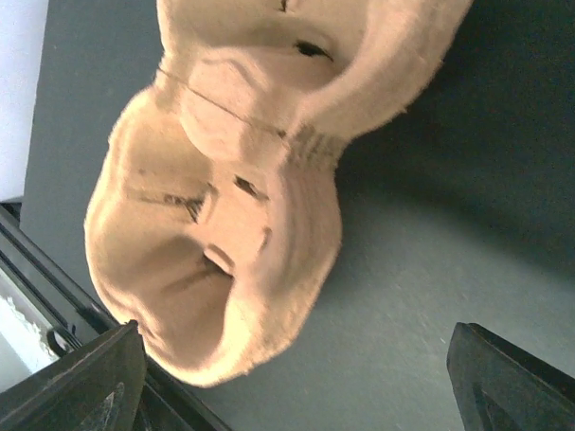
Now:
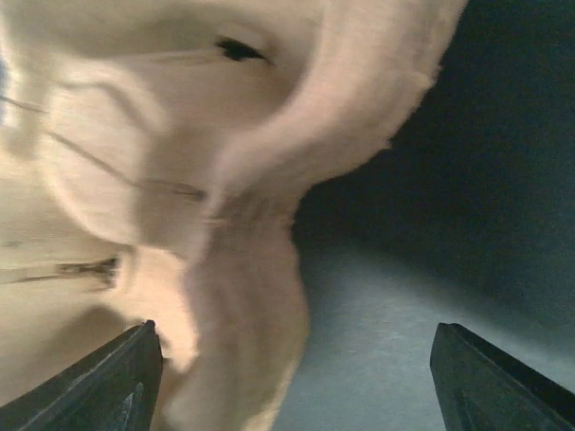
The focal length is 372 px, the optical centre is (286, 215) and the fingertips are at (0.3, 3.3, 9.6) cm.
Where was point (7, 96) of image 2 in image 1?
[162, 68]
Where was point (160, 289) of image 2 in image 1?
[231, 221]
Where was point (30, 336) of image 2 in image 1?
[136, 244]
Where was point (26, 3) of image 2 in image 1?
[180, 10]
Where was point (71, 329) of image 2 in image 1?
[161, 249]
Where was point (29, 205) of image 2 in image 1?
[157, 145]
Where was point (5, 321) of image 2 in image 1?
[123, 228]
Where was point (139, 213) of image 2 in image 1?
[245, 139]
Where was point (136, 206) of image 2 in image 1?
[244, 134]
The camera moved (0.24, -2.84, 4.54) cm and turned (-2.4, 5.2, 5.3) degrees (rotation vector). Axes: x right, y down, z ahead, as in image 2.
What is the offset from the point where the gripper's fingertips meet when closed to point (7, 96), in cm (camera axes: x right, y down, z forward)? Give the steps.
Same point in image 1: (162, 68)
Lens distortion: small
With the camera's turn undone = (162, 68) rotated by (2.4, -5.2, -5.3) degrees = (106, 58)
Parallax in x = 106 - 7 = 99 px
Pixels from centre = 106 - 286 = -180 px
Depth = (focal length * move right - pixels from centre * move ahead) / parallax = (372 * 0.24 - (-180) * 4.54) / 99 = (89.28 - (-817.2)) / 99 = 906.48 / 99 = 9.2 cm
Right of the camera ≈ -7.0 cm
Down from the camera ≈ -3.0 cm
Offset = (right, down, depth) - fingertips = (-7.0, -3.0, 9.2) - (0.3, 3.3, 9.6) = (-7.3, -6.3, -0.4) cm
Between the fingers? no
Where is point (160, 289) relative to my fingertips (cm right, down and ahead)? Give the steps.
Same point in image 1: (231, 221)
Lens distortion: small
With the camera's turn undone = (231, 221) rotated by (2.4, -5.2, -5.3) degrees = (196, 212)
Parallax in y = 212 - 289 = -77 px
Pixels from centre = 212 - 215 = -3 px
Depth = (focal length * move down - pixels from centre * move ahead) / parallax = (372 * (-2.84) - (-3) * 4.54) / (-77) = (-1056.48 - (-13.62)) / (-77) = -1042.86 / (-77) = 13.5 cm
Right of the camera = (x - centre x) * depth / focal length = (160 - 286) * 13.5 / 372 = -4.6 cm
Down from the camera = (y - centre y) * depth / focal length = (289 - 215) * 13.5 / 372 = 2.7 cm
Offset = (right, down, depth) - fingertips = (-4.6, 2.7, 13.5) - (0.3, 3.3, 9.6) = (-4.9, -0.6, 3.9) cm
Between the fingers? no
